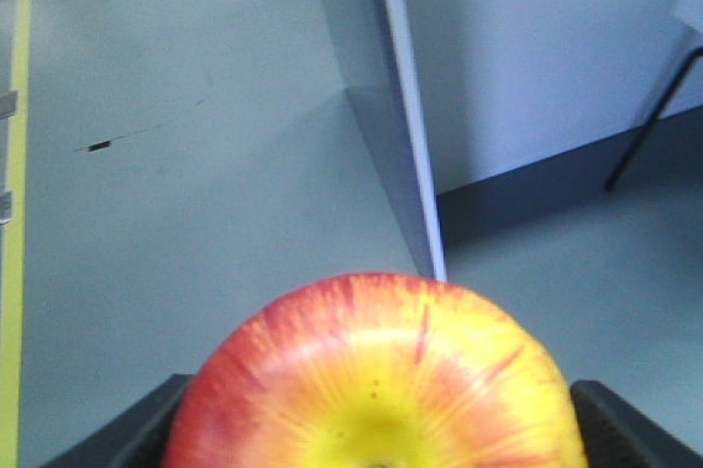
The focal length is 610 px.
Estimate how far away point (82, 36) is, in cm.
205.6
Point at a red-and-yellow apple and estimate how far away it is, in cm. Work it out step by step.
Position in the image: (379, 450)
Endpoints: (172, 429), (578, 429)
Size in pixels = 578 - 172 = 406 px
True size ≈ 6.9 cm
Depth = focal length * true size / size in pixels = 610 * 6.9 / 406 = 10.4 cm
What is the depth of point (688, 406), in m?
1.18
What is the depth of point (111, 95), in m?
1.87
